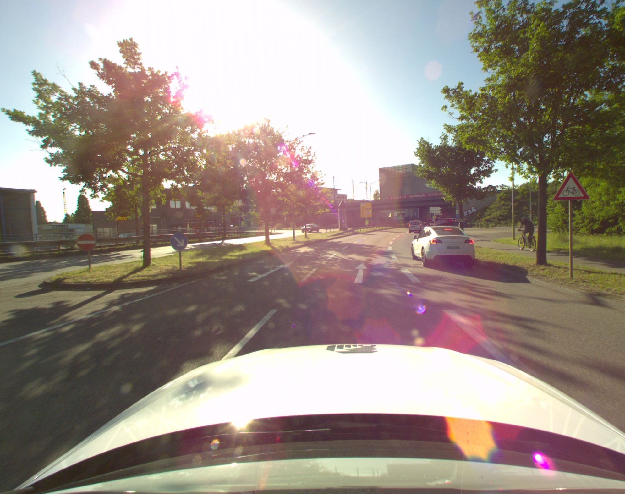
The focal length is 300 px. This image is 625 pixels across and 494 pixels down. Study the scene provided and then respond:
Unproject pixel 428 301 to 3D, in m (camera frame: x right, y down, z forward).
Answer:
(2.49, 1.13, 6.28)

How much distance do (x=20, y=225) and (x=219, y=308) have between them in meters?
35.9

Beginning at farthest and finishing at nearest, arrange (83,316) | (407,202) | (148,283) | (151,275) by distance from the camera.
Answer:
(407,202) > (151,275) > (148,283) > (83,316)

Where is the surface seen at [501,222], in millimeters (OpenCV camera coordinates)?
(32568, -3998, 48667)

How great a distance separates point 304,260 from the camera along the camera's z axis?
48.4 ft

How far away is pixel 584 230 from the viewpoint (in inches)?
761

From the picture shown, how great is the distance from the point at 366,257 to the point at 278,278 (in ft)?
24.0

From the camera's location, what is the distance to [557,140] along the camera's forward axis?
7856 millimetres

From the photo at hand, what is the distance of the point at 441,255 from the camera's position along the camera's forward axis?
410 inches

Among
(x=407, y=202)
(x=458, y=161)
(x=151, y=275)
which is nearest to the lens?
(x=151, y=275)

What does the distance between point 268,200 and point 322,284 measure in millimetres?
13430

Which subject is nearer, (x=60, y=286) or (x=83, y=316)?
(x=83, y=316)

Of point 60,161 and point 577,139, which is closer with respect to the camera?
point 577,139

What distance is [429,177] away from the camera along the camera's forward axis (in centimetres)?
1861

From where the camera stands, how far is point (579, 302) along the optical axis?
5729mm

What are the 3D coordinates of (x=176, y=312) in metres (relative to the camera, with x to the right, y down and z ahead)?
(-2.50, 1.19, 6.15)

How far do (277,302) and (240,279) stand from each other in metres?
3.52

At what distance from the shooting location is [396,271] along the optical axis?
34.9 feet

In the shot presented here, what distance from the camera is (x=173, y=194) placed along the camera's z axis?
471 inches

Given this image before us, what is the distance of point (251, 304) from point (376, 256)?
428 inches

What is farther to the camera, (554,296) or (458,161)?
(458,161)

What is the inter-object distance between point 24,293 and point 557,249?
20690 millimetres

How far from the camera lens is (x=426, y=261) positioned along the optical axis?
1114 centimetres
